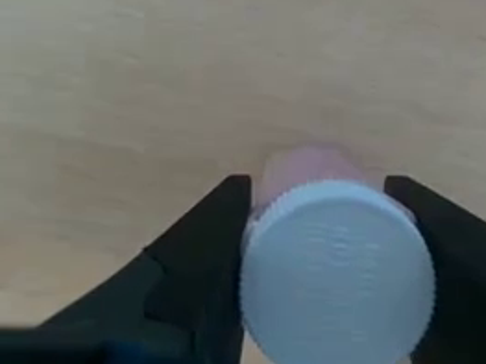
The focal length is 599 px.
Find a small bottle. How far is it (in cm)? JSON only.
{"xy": [339, 281], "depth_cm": 7.6}
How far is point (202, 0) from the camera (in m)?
0.14
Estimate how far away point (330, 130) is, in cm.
14.3
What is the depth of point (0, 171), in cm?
14.1
